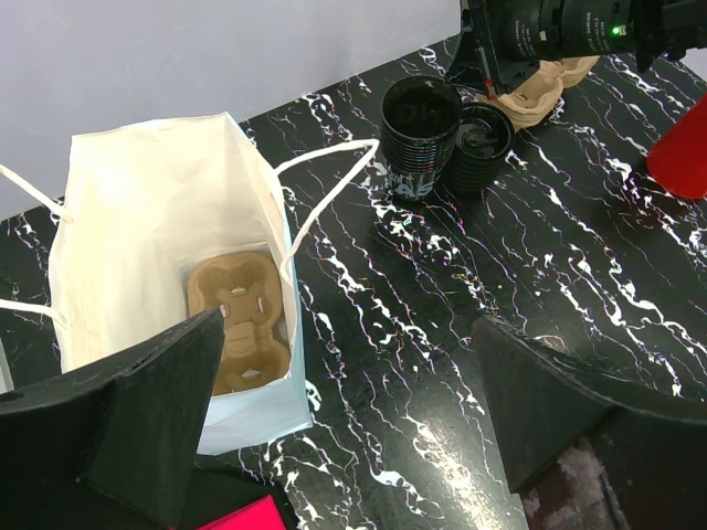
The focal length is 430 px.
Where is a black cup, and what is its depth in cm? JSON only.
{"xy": [423, 107], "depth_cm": 51.2}
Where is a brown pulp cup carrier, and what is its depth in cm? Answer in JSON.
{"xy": [239, 282], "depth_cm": 53.0}
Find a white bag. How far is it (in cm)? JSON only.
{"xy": [168, 195], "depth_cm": 38.2}
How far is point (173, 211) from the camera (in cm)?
40.6
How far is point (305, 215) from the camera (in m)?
0.591
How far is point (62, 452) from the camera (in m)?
0.066
